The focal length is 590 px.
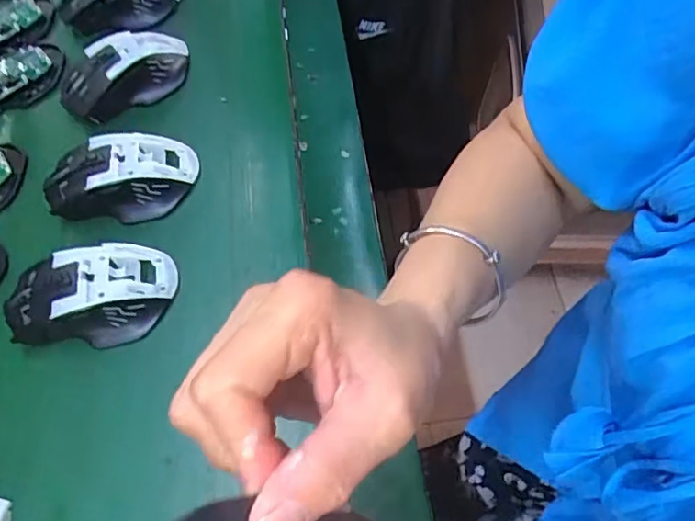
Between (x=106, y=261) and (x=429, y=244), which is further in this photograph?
(x=106, y=261)

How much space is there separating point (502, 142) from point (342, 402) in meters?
0.232

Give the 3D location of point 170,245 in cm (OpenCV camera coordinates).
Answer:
(-13.0, -1.1, 43.1)

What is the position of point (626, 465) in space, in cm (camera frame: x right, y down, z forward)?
(14.5, 10.6, 31.2)

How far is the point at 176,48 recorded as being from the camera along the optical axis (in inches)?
20.27

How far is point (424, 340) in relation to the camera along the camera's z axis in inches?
8.95

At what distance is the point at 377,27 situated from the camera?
27.45 inches

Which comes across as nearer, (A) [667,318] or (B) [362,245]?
(A) [667,318]

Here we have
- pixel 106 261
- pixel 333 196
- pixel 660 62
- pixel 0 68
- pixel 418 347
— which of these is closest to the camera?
pixel 418 347

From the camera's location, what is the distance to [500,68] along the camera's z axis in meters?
1.079

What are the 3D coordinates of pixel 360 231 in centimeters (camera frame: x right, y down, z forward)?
(0.9, -2.1, 42.7)

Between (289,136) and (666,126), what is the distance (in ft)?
0.959

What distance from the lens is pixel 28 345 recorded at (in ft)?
1.296

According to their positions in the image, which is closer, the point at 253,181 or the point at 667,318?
the point at 667,318

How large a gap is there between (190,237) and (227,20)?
247mm

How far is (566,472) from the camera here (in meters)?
0.328

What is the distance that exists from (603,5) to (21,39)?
0.512 m

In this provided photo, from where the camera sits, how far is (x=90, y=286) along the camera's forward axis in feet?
1.272

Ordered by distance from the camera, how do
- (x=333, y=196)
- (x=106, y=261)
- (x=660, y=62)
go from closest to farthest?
(x=660, y=62)
(x=106, y=261)
(x=333, y=196)

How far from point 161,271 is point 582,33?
300mm

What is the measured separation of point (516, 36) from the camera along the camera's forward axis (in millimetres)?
1059

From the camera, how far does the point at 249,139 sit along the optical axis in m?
0.478
